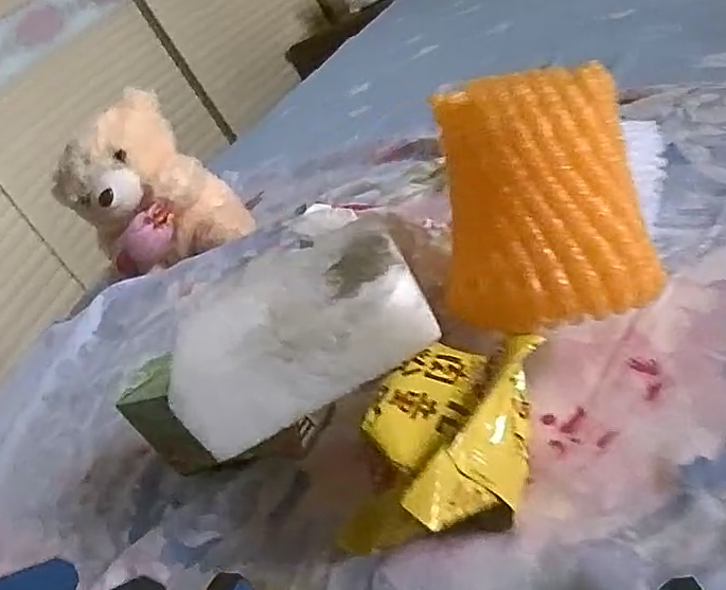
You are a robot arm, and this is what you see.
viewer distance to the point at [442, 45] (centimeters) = 107.7
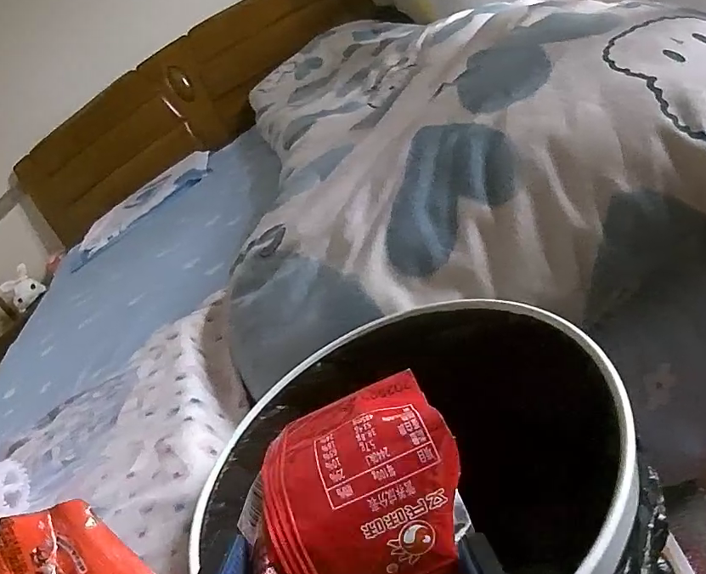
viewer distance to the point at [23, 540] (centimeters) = 13.8
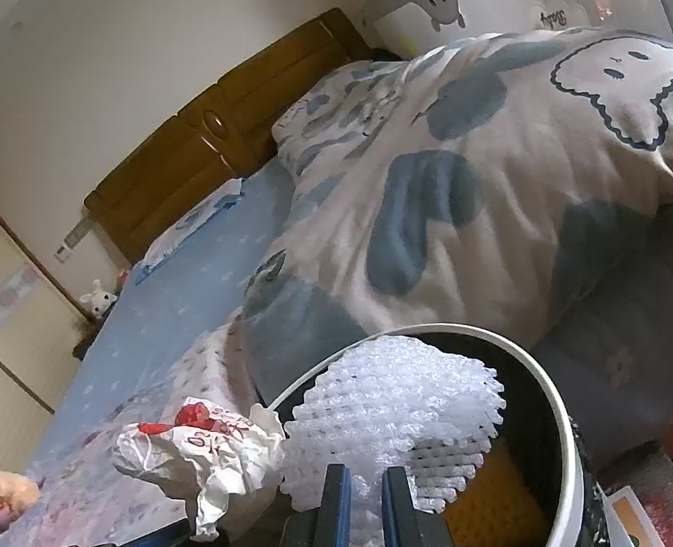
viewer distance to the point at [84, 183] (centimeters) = 223.8
